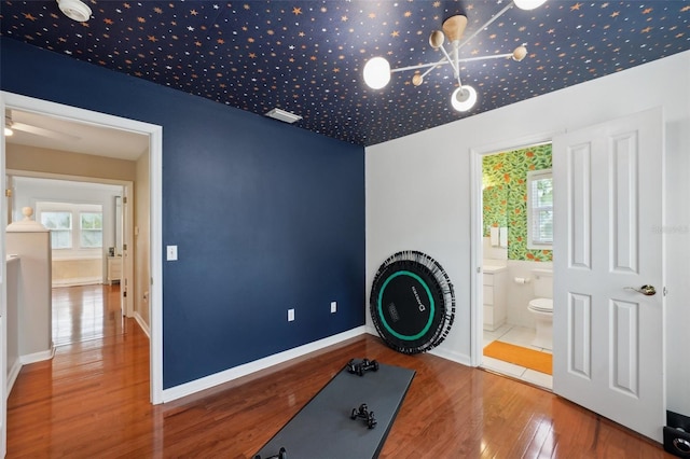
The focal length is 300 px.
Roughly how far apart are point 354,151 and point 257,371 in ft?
8.99

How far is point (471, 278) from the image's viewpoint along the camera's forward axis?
2.92 metres

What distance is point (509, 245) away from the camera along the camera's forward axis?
419 cm

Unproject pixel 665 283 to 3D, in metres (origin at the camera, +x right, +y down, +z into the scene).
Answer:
(2.12, 0.36, 1.95)

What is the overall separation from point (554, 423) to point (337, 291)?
7.41 feet

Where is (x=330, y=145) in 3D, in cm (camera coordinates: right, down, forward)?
(-17, -100, 353)

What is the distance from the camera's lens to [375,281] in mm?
3598

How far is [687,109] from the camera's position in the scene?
190 cm

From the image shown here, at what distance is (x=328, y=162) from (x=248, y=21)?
1.97 m

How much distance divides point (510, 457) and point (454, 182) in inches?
89.2

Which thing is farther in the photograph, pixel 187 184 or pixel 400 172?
pixel 400 172

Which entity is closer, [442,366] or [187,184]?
[187,184]

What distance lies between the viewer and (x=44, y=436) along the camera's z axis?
1.89 m

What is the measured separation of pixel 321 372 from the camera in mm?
2785

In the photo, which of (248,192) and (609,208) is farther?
(248,192)

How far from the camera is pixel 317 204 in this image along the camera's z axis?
340 centimetres

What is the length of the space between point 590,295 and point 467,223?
44.0 inches

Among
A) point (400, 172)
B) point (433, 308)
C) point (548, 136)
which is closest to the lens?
point (548, 136)

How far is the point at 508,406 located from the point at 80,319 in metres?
5.71

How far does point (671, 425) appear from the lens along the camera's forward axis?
6.15 ft

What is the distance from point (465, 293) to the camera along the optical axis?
2969 millimetres

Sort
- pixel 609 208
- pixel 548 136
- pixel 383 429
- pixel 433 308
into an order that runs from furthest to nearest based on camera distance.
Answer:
1. pixel 433 308
2. pixel 548 136
3. pixel 609 208
4. pixel 383 429

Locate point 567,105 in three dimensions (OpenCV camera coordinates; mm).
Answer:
(1800, -1007, 2389)
